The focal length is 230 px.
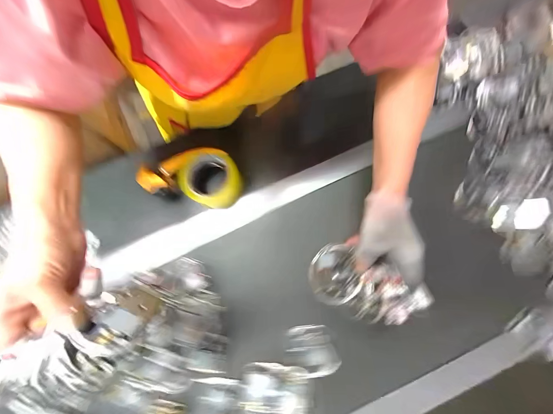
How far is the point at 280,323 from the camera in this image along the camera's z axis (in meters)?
0.49

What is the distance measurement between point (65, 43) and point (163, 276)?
1.188ft

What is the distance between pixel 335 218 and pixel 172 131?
1.298 ft

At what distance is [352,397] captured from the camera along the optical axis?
39.9 cm

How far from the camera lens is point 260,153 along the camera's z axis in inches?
21.88

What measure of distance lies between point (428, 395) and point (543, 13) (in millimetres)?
808

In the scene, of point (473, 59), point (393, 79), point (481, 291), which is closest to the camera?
point (393, 79)

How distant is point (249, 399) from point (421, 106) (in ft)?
1.72

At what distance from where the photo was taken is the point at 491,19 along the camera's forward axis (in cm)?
53.4

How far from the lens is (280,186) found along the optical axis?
1.705ft

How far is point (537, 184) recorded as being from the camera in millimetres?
416

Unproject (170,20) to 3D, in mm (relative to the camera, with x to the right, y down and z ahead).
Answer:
(-82, -146, 182)

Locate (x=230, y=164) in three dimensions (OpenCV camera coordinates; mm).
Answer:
(-87, -81, 437)

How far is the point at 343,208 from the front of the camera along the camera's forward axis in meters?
0.49

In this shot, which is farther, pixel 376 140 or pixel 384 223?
pixel 376 140

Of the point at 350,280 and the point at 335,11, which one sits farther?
the point at 350,280

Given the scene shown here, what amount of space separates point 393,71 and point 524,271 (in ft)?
1.48

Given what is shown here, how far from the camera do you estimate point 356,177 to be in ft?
1.60

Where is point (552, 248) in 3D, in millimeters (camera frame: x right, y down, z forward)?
(482, 73, 407)

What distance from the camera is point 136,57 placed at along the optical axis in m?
0.20

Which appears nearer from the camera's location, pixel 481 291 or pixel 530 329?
pixel 530 329

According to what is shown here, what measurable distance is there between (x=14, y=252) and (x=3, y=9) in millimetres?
198

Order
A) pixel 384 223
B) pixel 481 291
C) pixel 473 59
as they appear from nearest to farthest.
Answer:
pixel 384 223
pixel 473 59
pixel 481 291
